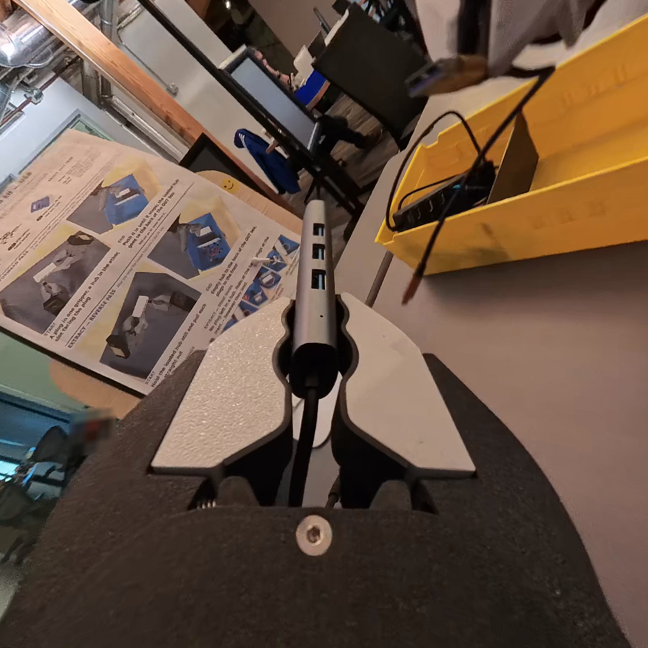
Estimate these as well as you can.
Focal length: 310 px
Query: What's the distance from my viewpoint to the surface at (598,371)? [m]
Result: 0.268
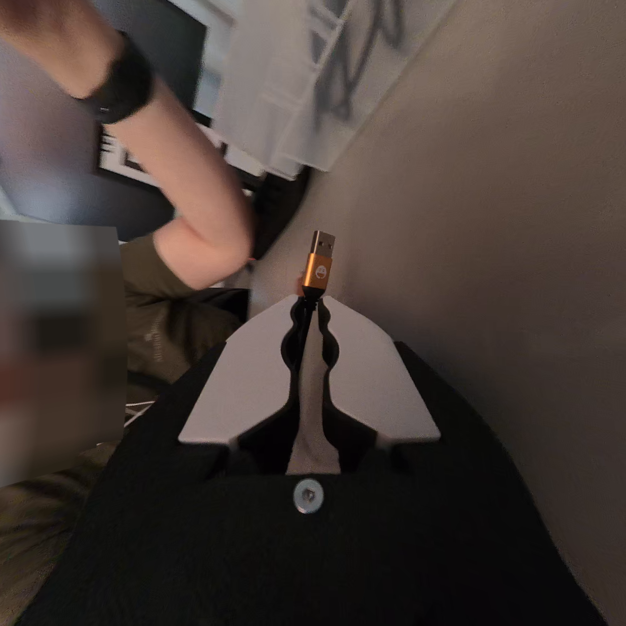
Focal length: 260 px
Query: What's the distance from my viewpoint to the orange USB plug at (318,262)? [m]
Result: 0.140
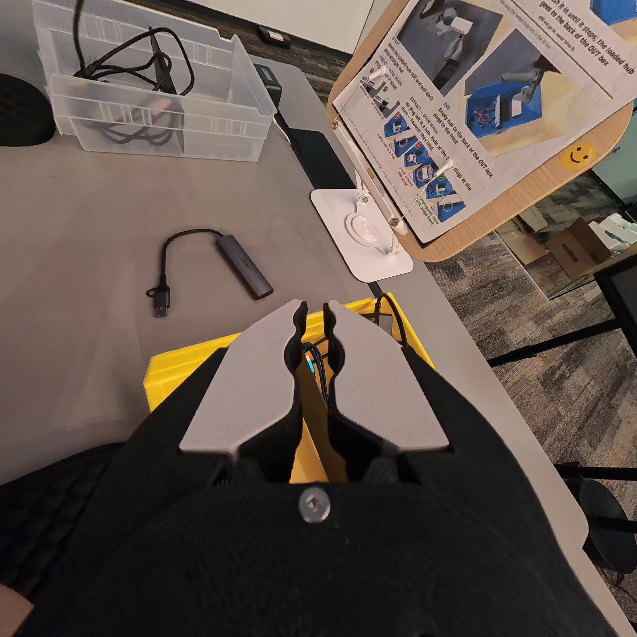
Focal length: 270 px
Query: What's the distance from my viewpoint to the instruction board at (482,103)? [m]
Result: 0.305
